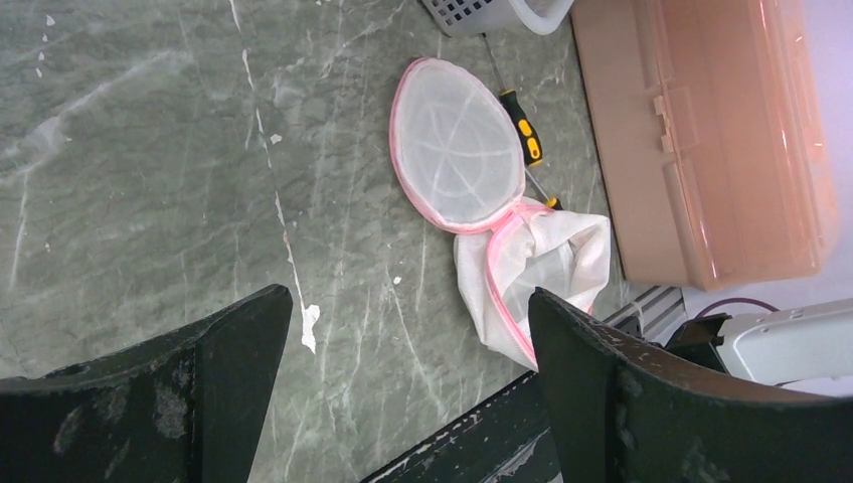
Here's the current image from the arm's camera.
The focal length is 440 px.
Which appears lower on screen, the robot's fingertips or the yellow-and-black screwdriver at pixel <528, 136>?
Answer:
The robot's fingertips
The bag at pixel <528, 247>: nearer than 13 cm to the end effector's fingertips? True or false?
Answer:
False
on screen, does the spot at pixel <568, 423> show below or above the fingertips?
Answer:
Below
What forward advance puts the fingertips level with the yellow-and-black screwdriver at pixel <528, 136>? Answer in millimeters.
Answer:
Approx. 300 mm
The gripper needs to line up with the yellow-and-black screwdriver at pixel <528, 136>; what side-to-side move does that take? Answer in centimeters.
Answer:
Right 11.3 cm
